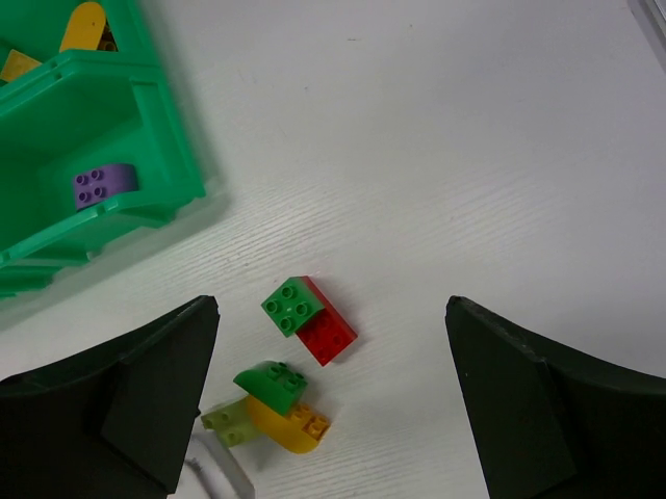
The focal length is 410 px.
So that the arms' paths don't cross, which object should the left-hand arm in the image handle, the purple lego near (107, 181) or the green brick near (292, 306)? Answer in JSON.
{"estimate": "the purple lego"}
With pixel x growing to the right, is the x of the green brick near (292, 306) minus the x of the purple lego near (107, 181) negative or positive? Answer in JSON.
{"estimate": "positive"}
